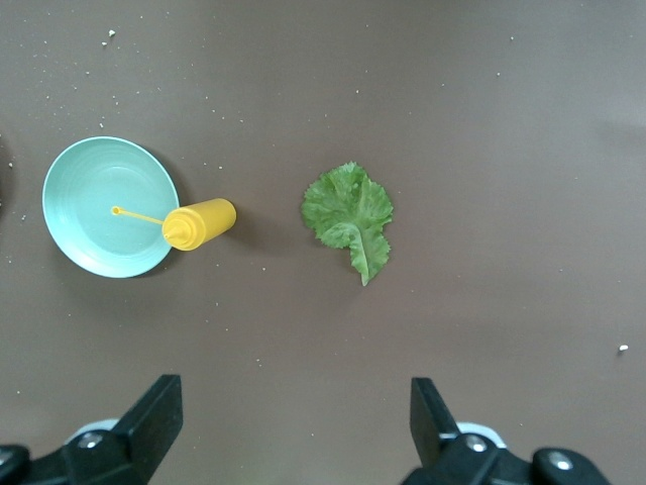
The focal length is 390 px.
An arrow in the image starts at the yellow squeeze bottle at pixel [194, 224] and ends at the lettuce leaf. Ignoring vertical movement, which way does it point, left or right? Right
An arrow in the image starts at the lettuce leaf and ends at the yellow squeeze bottle at pixel [194, 224]. Ignoring vertical movement, which way does it point, right or left? Left
